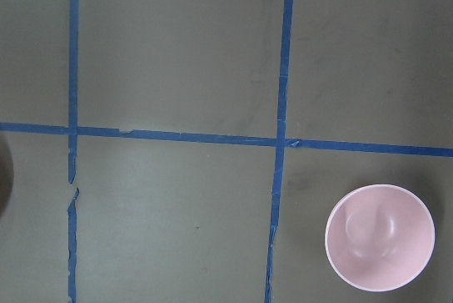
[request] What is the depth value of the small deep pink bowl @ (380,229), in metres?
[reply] 0.469 m.
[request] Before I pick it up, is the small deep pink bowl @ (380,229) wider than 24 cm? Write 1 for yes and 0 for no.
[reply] 0
